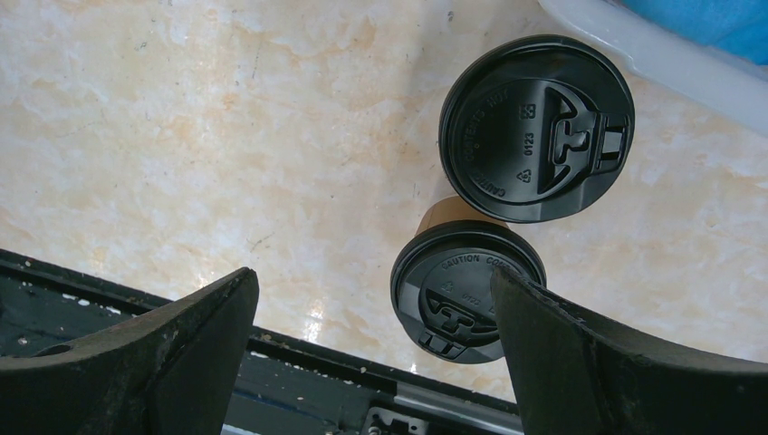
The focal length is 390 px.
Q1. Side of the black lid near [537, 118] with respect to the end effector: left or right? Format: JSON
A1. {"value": "right"}

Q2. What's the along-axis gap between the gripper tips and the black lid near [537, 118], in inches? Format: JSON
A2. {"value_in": 2.6}

